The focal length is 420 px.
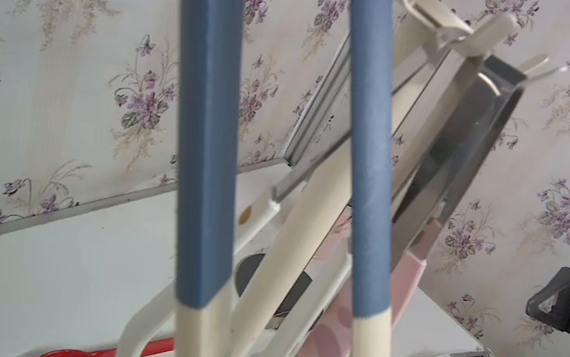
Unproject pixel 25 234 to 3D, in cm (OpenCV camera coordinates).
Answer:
(-27.0, 6.1, 51.5)

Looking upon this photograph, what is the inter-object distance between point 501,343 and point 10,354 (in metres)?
0.857

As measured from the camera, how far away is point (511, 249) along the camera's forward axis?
0.799 metres

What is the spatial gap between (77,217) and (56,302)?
125 millimetres

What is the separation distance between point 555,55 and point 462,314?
0.538 meters

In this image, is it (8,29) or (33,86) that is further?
(33,86)

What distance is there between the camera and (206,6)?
0.233ft

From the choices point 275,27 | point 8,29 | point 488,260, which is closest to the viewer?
point 8,29

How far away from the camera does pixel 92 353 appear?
1.375ft

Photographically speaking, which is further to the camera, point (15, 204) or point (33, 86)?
point (15, 204)

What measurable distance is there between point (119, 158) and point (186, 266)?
1.939 ft

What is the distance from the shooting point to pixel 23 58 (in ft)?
1.503

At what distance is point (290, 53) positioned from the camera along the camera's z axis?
0.789m

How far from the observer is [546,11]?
2.357 ft

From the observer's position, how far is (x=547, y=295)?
14.30 inches

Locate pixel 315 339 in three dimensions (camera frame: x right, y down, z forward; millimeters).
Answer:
(13, 63, 170)

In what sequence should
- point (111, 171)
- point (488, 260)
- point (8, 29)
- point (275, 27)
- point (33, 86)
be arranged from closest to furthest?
1. point (8, 29)
2. point (33, 86)
3. point (111, 171)
4. point (275, 27)
5. point (488, 260)

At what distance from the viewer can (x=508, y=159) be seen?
78.2cm

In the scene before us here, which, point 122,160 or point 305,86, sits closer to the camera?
point 122,160

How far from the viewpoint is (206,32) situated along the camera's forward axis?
0.071 metres

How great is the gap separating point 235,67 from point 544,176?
0.853 meters

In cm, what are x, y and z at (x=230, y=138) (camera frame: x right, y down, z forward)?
(-0.8, -0.6, 7.2)
